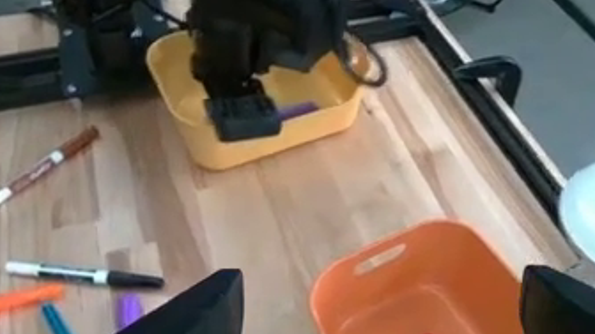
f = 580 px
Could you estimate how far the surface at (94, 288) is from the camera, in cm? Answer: 49.2
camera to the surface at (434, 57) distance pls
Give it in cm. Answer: 70.9
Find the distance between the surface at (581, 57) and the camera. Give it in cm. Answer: 208.6
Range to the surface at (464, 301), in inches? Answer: 18.1
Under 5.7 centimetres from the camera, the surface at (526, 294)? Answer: No
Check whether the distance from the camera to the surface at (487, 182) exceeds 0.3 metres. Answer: Yes
